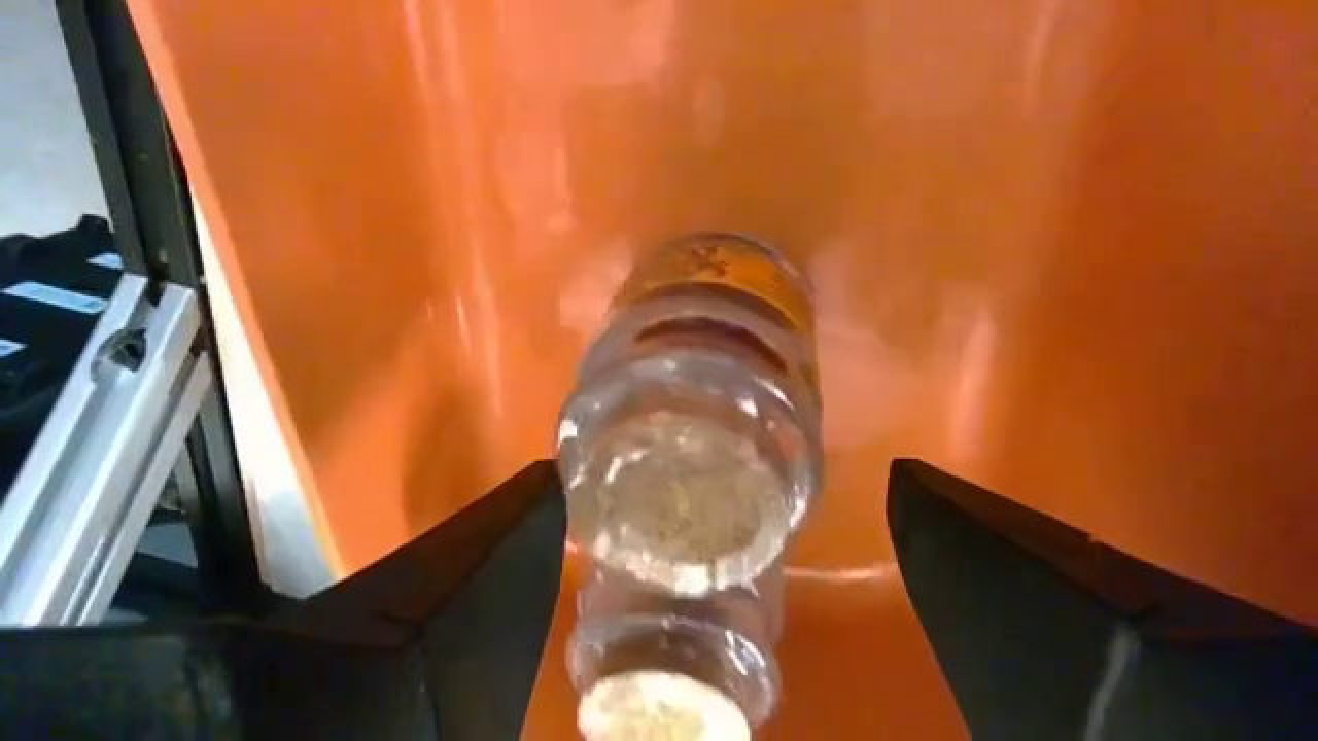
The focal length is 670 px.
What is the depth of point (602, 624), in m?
0.106
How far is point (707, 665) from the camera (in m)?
0.101
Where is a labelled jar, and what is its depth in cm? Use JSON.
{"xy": [688, 420], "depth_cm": 9.2}
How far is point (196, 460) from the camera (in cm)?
19.2
